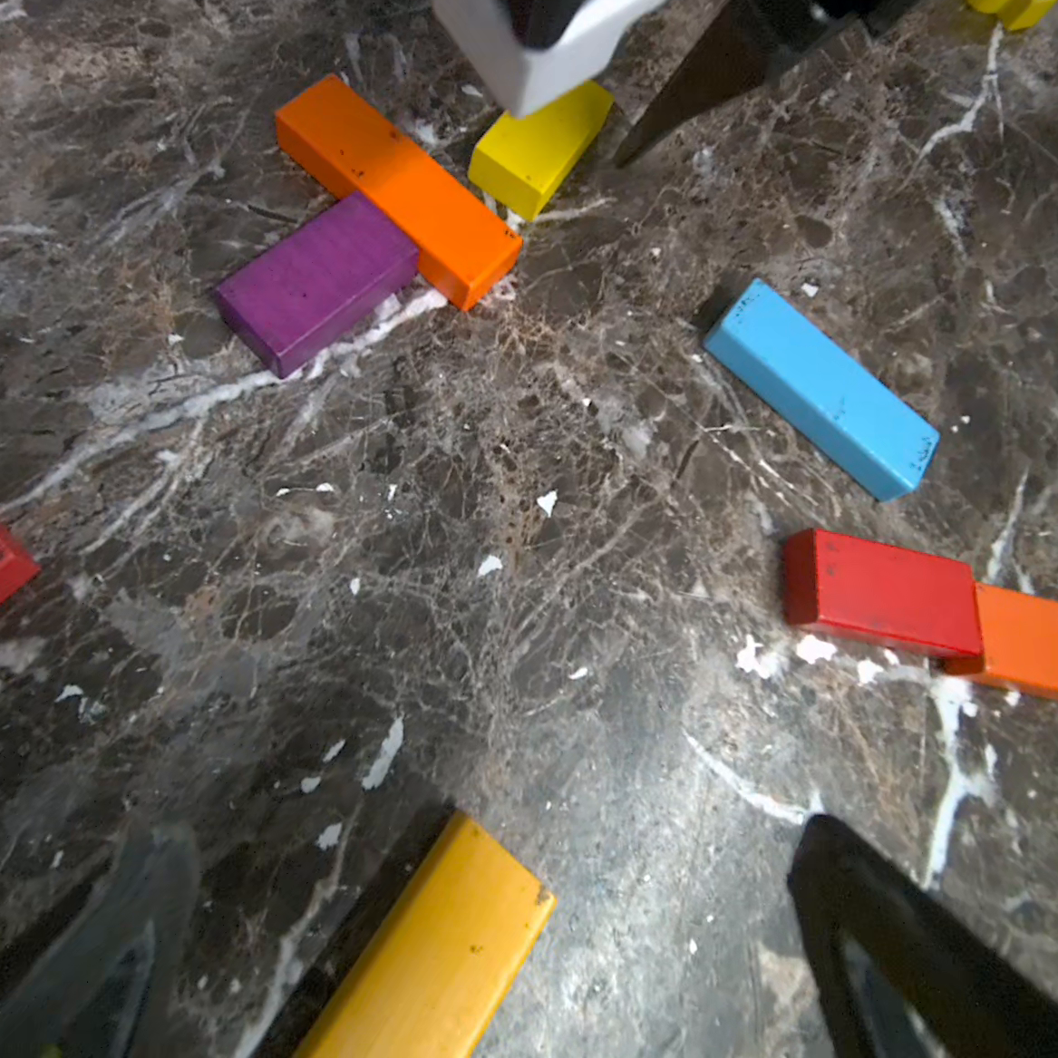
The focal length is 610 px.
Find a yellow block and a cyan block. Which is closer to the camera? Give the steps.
Yellow block: pixel (415, 1003), depth ≈ 13.7 cm
Cyan block: pixel (814, 383), depth ≈ 21.7 cm
Comparison: 13.7 < 21.7
Answer: yellow block
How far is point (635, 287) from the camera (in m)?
0.232
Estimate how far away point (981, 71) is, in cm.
32.5
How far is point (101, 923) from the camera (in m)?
0.074
